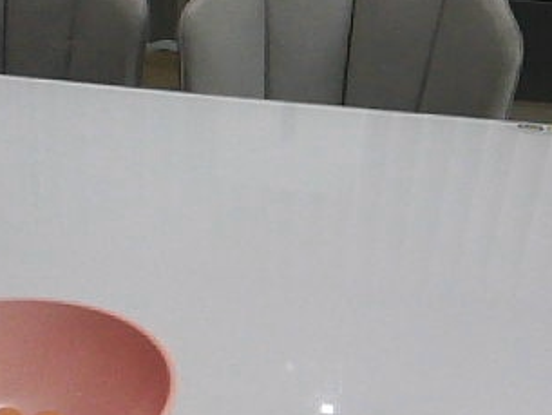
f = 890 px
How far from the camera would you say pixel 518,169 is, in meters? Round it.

0.78

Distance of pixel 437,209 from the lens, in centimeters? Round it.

69

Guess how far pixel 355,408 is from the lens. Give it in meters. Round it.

0.44

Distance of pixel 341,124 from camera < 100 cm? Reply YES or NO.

YES.

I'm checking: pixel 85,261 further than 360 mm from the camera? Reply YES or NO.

YES.

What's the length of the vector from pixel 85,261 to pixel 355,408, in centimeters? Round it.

21

